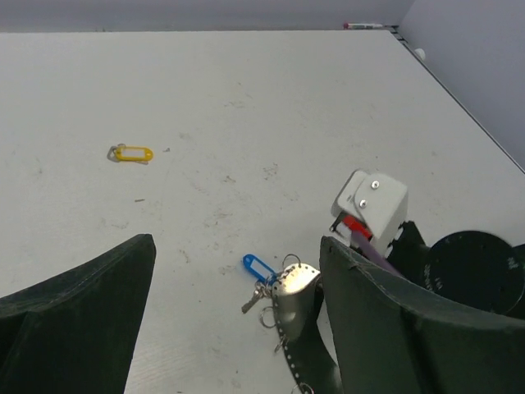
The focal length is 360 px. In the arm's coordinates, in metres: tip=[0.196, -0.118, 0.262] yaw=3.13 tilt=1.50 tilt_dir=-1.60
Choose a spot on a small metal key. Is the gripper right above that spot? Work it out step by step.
Small metal key: at (261, 290)
Where the gripper would land: (177, 360)
Offset right in the image ≈ 0.087 m
Offset up in the image ≈ 0.081 m
Image right, in the arm's axes = (cos(yaw), sin(yaw)) = (cos(3.13), sin(3.13)) = (-1.000, 0.012)
Image up, in the arm's axes = (-sin(yaw), cos(yaw)) = (-0.012, -1.000)
Move = offset right × image right + offset up × image up = 0.087 × (-1.000, 0.012) + 0.081 × (-0.012, -1.000) = (-0.088, -0.080) m
Target = tip + move = (0.196, -0.118) + (-0.088, -0.080) = (0.108, -0.198) m
Distance to move = √((-0.088)² + (-0.080)²) = 0.119 m
Lined up (within 0.02 m)? 0.119 ≥ 0.02, so no
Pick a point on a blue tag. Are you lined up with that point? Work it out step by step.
Blue tag: at (258, 268)
Where the gripper would land: (177, 360)
Offset right in the image ≈ 0.081 m
Offset up in the image ≈ 0.104 m
Image right, in the arm's axes = (cos(yaw), sin(yaw)) = (cos(3.13), sin(3.13)) = (-1.000, 0.012)
Image up, in the arm's axes = (-sin(yaw), cos(yaw)) = (-0.012, -1.000)
Move = offset right × image right + offset up × image up = 0.081 × (-1.000, 0.012) + 0.104 × (-0.012, -1.000) = (-0.082, -0.103) m
Target = tip + move = (0.196, -0.118) + (-0.082, -0.103) = (0.114, -0.221) m
Distance to move = √((-0.082)² + (-0.103)²) = 0.132 m
Lined up (within 0.02 m)? 0.132 ≥ 0.02, so no
